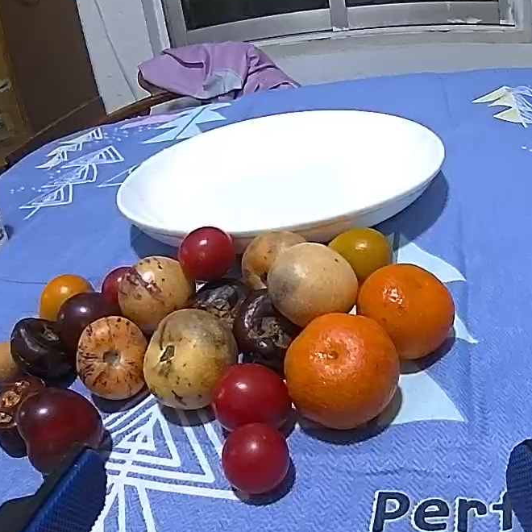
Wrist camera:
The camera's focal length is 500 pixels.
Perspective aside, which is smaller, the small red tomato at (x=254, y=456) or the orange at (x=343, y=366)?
The small red tomato.
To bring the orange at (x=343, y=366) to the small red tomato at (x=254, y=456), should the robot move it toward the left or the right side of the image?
Left.
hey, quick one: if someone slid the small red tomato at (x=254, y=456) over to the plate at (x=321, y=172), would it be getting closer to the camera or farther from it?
Farther.
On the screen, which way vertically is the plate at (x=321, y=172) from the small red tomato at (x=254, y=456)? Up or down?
Up.
